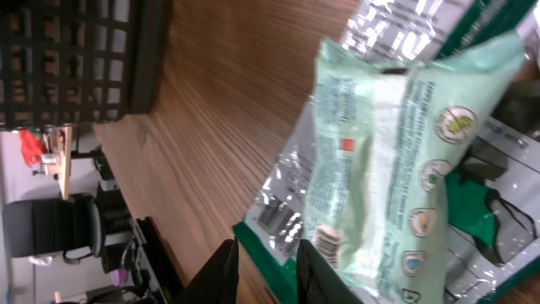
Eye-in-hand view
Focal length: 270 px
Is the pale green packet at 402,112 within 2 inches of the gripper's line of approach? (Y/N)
N
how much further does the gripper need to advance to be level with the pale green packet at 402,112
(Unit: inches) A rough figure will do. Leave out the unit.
1
